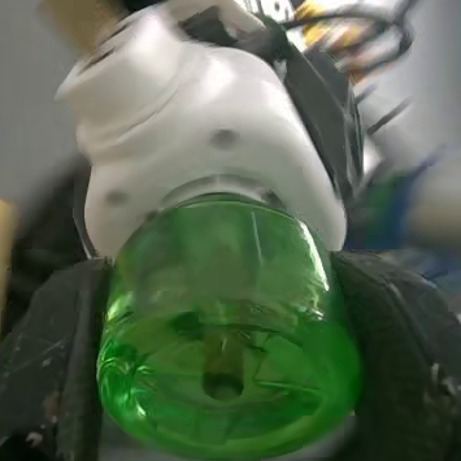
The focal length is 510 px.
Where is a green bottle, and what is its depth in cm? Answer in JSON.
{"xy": [227, 361], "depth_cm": 7.8}
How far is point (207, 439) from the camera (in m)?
0.085
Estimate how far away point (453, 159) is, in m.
0.269
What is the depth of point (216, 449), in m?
0.086
